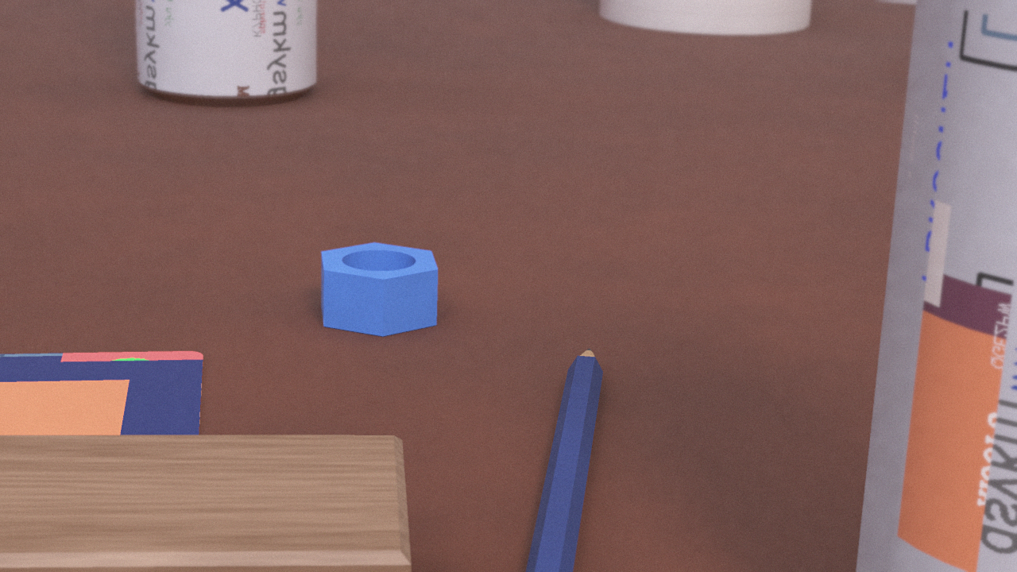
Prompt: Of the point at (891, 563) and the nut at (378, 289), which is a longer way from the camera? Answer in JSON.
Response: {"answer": "nut at (378, 289)"}

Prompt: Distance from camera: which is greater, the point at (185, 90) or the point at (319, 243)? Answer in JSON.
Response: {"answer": "point at (185, 90)"}

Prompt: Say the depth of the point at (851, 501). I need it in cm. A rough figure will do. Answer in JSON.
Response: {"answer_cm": 31}

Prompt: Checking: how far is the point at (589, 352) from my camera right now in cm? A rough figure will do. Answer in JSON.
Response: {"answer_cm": 36}

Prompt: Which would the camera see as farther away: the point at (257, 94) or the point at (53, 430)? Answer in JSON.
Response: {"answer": "point at (257, 94)"}

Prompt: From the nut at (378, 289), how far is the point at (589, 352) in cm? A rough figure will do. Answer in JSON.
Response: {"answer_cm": 5}

